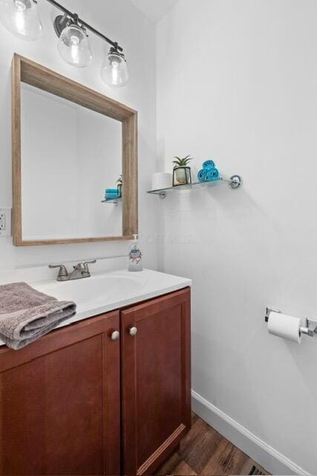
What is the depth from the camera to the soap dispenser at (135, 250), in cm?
130.7
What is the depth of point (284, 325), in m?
0.911
